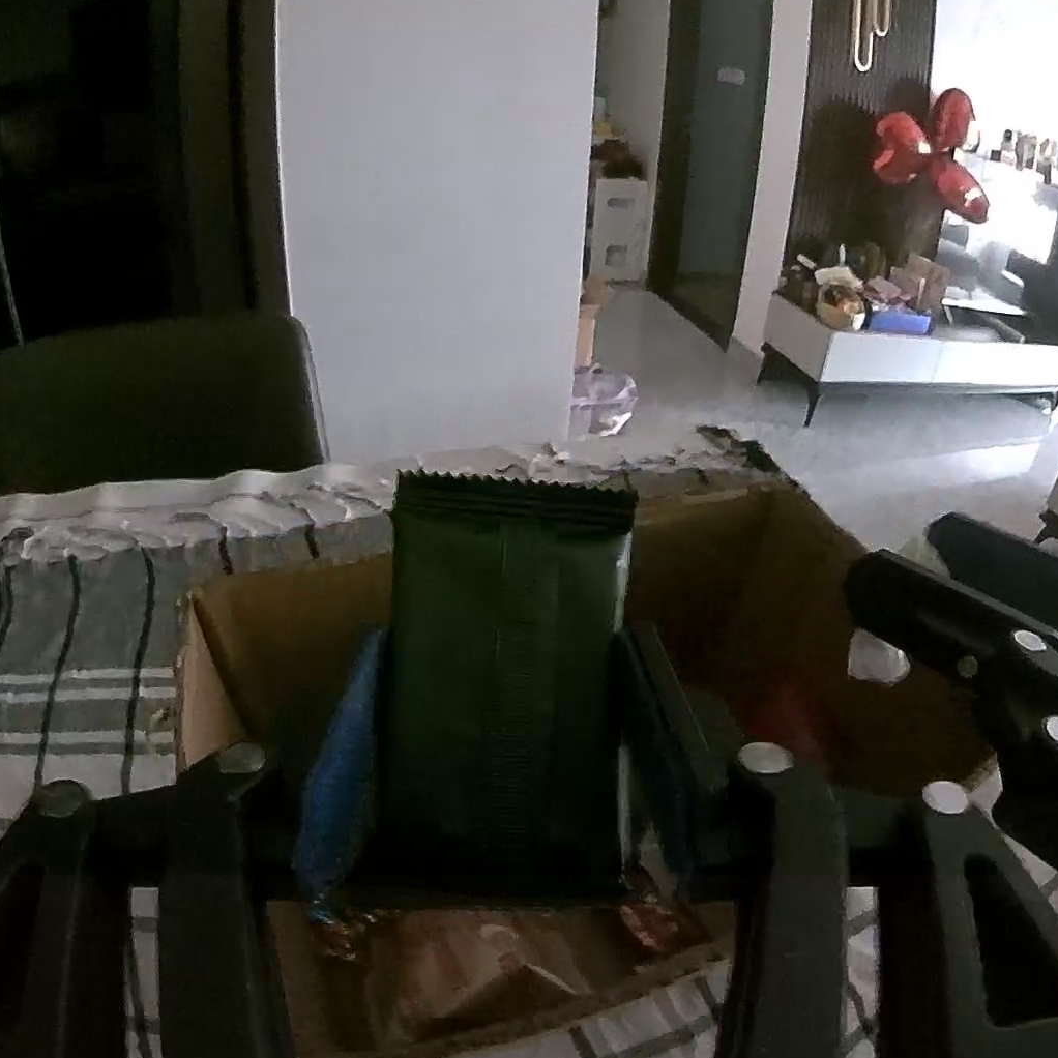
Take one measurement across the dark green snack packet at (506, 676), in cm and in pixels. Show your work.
Physical span ≈ 4.0 cm
Opposite edges: (389, 670), (607, 682)
Span in the image = sqrt((607 - 389)^2 + (682 - 670)^2) = 218 px
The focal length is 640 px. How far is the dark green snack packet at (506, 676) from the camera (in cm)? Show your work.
Depth = focal length * physical span / span in the image = 640 * 4.0 / 218 = 11.7 cm
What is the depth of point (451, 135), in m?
1.065
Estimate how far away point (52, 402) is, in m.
0.498
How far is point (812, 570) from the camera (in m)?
0.236
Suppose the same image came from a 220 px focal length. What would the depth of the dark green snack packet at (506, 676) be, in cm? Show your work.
Depth = focal length * physical span / span in the image = 220 * 4.0 / 218 = 4.0 cm
